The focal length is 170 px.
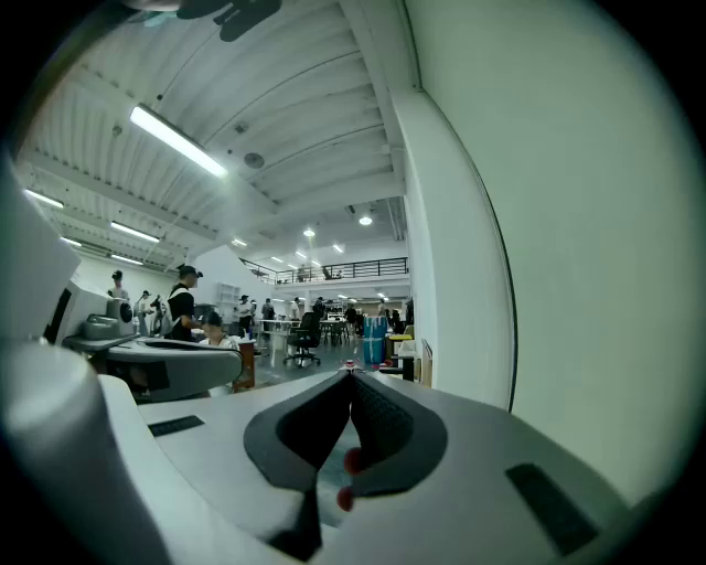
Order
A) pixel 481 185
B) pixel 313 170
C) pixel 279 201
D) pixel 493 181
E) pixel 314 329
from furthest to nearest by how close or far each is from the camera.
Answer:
pixel 314 329 > pixel 279 201 > pixel 313 170 > pixel 481 185 > pixel 493 181

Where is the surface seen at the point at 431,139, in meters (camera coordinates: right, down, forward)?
(0.356, -0.666, 0.577)

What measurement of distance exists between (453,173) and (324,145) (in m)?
1.621

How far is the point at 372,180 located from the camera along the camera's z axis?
196.1cm

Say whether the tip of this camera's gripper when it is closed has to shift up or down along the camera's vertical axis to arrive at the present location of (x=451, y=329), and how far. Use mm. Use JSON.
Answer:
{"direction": "down", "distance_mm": 77}

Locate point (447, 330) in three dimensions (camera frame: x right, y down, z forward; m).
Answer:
(0.272, 0.134, 0.439)

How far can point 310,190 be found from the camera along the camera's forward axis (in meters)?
2.186

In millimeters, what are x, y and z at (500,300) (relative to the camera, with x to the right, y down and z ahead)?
(434, 48, 400)

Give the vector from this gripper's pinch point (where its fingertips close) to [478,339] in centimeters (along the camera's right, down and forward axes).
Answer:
(36.6, 10.5, 29.7)

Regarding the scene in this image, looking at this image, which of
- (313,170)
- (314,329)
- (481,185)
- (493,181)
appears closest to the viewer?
(493,181)

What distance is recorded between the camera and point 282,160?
63.51 inches

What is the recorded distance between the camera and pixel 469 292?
437 mm

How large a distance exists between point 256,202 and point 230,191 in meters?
0.439

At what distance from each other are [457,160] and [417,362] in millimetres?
1513

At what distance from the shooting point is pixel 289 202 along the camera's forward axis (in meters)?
2.316

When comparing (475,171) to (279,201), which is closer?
(475,171)

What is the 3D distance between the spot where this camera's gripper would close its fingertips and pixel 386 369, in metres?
0.710

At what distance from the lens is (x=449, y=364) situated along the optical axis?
41.7 centimetres

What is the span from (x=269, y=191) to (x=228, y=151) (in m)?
0.817

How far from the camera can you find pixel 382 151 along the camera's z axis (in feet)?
4.467

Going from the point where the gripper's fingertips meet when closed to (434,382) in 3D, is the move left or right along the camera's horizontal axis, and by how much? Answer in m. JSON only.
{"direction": "right", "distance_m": 0.261}

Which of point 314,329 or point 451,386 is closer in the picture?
point 451,386

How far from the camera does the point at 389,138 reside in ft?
4.199

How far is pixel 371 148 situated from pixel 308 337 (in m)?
3.041

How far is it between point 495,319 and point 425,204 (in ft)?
1.451

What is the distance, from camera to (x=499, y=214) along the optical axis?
39.7 cm

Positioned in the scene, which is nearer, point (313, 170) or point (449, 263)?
point (449, 263)
